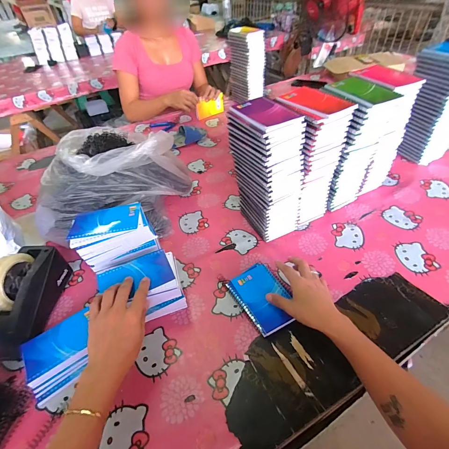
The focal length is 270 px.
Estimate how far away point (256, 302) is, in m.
0.54
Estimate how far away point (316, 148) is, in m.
0.57
